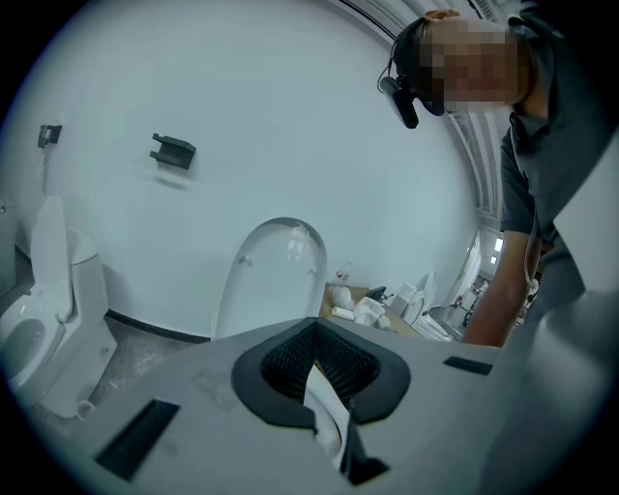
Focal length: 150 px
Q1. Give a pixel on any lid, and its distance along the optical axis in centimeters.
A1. (x=275, y=275), 49.1 cm

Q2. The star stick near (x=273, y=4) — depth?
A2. Star stick not visible

